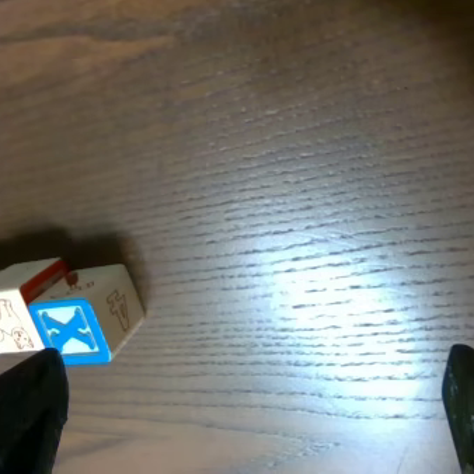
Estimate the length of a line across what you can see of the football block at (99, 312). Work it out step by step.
Actual span ≈ 4.1 cm
Edges: (42, 338), (138, 296)
Span in the image = √((138 - 42)² + (338 - 296)²) = 105 px
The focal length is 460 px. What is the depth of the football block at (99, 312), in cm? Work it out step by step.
Depth = focal length · actual span / span in the image = 460 · 4.1 / 105 = 18.0 cm
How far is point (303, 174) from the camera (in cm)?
16.3
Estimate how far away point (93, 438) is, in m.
0.243
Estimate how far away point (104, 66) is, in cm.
16.9
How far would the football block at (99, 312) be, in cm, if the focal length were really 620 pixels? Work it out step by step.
Depth = focal length · actual span / span in the image = 620 · 4.1 / 105 = 24.2 cm
